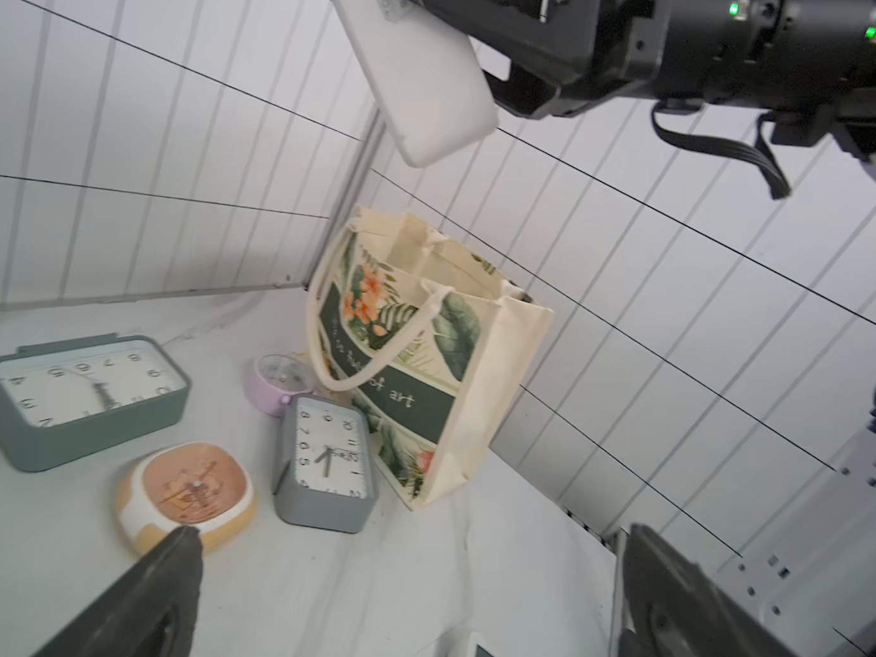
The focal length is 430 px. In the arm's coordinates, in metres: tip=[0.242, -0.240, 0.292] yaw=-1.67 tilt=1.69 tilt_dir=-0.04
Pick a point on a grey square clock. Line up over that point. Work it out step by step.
Grey square clock: pixel (323, 473)
Where the gripper would land: below the image
Error right in the image ≈ 0.025 m
Error up in the image ≈ 0.286 m
Image right, in the arm's axes = (cos(yaw), sin(yaw)) = (cos(-1.67), sin(-1.67)) = (-0.099, -0.995)
Image up, in the arm's axes = (-sin(yaw), cos(yaw)) = (0.995, -0.099)
Move = error right · image right + error up · image up = 0.025 · (-0.099, -0.995) + 0.286 · (0.995, -0.099) = (0.282, -0.053) m
Target = tip + move = (0.242, -0.240) + (0.282, -0.053) = (0.524, -0.293) m
Distance to move = √(0.282² + (-0.053)²) = 0.287 m
Lined up before moving (within 0.02 m)? 0.287 ≥ 0.02, so no
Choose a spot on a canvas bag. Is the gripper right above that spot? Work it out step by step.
Canvas bag: pixel (424, 330)
Where the gripper would land: below the image
Error right in the image ≈ 0.071 m
Error up in the image ≈ 0.372 m
Image right, in the arm's axes = (cos(yaw), sin(yaw)) = (cos(-1.67), sin(-1.67)) = (-0.099, -0.995)
Image up, in the arm's axes = (-sin(yaw), cos(yaw)) = (0.995, -0.099)
Move = error right · image right + error up · image up = 0.071 · (-0.099, -0.995) + 0.372 · (0.995, -0.099) = (0.363, -0.107) m
Target = tip + move = (0.242, -0.240) + (0.363, -0.107) = (0.605, -0.347) m
Distance to move = √(0.363² + (-0.107)²) = 0.378 m
Lined up (within 0.02 m)? 0.378 ≥ 0.02, so no
